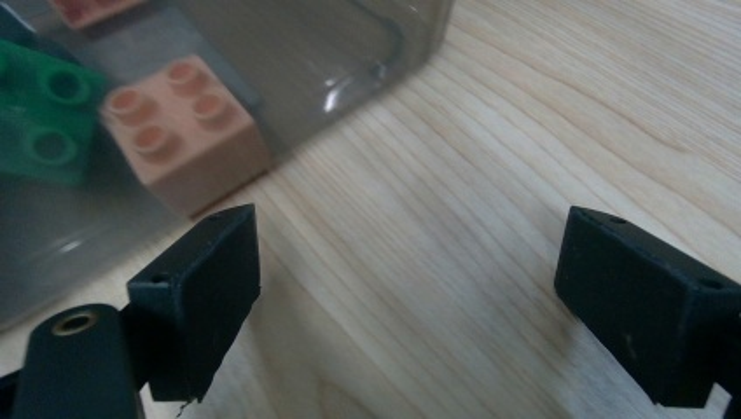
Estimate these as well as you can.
If the arm must approach the pink brick at (x=184, y=131) from the side without crossing over the green brick at (x=42, y=123) in the image, should it come from the left or right? Return JSON. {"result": "right"}
Suppose each object is pasted where the other one was. Is the pink brick at (x=184, y=131) now to the left or right of the green brick at (x=42, y=123)? Return JSON. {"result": "left"}
